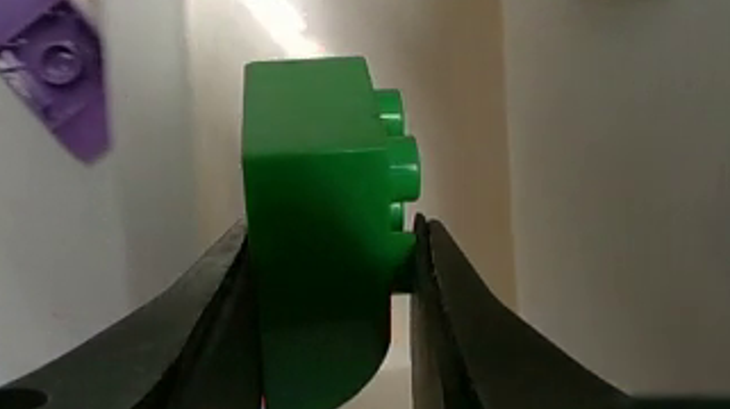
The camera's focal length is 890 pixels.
Input: Is a 80 mm forward movement of the gripper going to undershoot the purple lego located at (44, 46) with the fingertips?
Output: yes
Input: The purple lego located at (44, 46) is staying where it is; to get the green lego located at (330, 160) there, must it go farther from the camera or closer to it?
Output: farther
Input: Quick check: is the hand left or right of the purple lego located at (44, 46) in the frame?
Output: right
Input: Compared with the green lego located at (330, 160), is the purple lego located at (44, 46) further right or left in the photo?
Output: left
Input: To head to the purple lego located at (44, 46), should the green lego located at (330, 160) move down or up in the image?
Output: up
